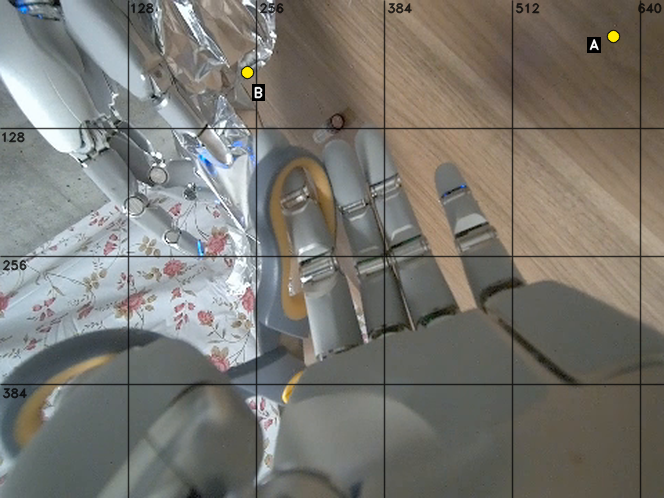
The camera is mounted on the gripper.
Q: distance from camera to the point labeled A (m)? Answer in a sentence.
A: The distance from the camera to the point labeled A comes out to 0.142 m.
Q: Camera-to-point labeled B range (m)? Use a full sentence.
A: Measured from the camera, the point labeled B is 0.249 m away.
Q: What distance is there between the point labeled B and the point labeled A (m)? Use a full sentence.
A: The point labeled B and the point labeled A sit about 0.228 m from each other.
